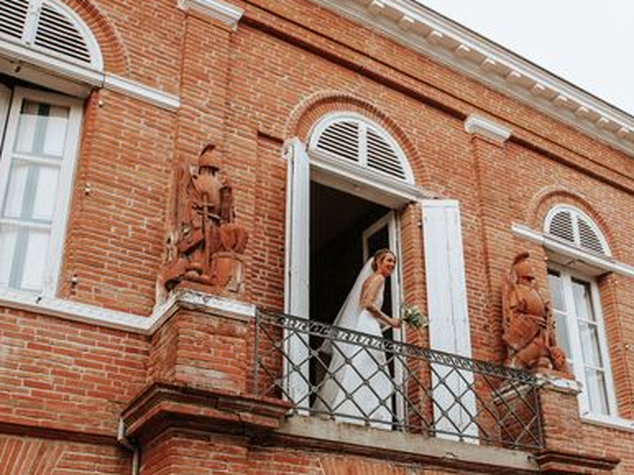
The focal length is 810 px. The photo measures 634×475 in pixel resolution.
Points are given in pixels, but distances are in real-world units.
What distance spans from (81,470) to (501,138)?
6.71 metres

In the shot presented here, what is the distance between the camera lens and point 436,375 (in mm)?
7535

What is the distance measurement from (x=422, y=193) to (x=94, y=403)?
448 cm

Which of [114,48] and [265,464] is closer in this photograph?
[265,464]

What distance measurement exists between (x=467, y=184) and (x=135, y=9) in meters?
4.17

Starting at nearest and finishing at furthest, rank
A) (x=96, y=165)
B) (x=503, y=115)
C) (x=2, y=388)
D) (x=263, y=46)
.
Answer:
(x=2, y=388) < (x=96, y=165) < (x=263, y=46) < (x=503, y=115)

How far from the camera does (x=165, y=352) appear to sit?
20.2 ft

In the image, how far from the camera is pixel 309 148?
8550 mm

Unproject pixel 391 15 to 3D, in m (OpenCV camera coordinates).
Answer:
(0.91, -2.65, 9.81)

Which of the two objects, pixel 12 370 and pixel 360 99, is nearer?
pixel 12 370

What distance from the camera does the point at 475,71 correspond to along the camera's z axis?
10538 millimetres

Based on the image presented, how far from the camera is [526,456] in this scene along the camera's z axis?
7083 millimetres

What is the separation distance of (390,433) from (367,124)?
3.96 metres

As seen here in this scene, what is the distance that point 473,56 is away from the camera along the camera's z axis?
1041cm

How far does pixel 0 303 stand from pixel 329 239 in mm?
5617

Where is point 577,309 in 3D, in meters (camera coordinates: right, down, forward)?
(3.41, 0.94, 10.29)

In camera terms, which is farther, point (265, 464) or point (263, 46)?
point (263, 46)

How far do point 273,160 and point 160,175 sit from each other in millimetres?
1266

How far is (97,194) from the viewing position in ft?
23.2

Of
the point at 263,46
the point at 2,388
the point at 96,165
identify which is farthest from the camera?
the point at 263,46

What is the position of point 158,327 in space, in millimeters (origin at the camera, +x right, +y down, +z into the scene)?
(-1241, 716, 6460)

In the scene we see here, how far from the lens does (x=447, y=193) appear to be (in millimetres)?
9424

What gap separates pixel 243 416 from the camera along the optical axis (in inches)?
225
